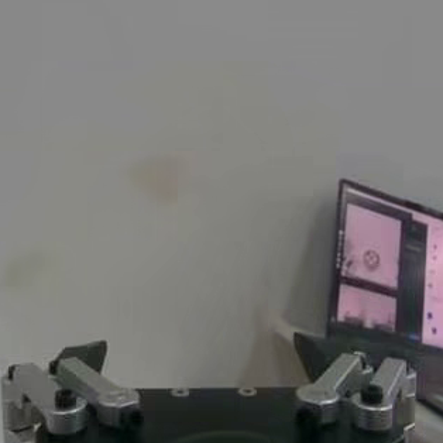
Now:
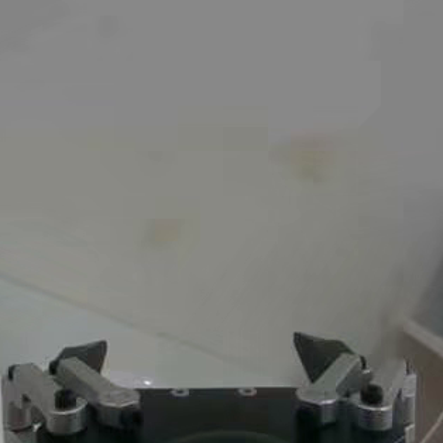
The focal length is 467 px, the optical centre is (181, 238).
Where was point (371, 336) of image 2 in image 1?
[247, 339]
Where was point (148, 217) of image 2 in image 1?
[4, 256]
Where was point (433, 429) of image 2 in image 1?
hidden
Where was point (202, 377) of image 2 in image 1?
hidden
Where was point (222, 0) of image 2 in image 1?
[48, 34]
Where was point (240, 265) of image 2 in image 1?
[106, 291]
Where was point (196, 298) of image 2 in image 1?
[67, 329]
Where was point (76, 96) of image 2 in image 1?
out of view
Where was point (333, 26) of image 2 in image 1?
[163, 50]
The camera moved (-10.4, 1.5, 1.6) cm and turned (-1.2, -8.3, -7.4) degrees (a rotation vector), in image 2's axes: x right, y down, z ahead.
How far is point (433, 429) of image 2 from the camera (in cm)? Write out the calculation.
Match in image 1: hidden, so can't triangulate
Depth by eye ≈ 59.0 cm
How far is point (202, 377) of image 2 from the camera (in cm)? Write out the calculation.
Match in image 1: hidden, so can't triangulate
Depth by eye ≈ 59.0 cm
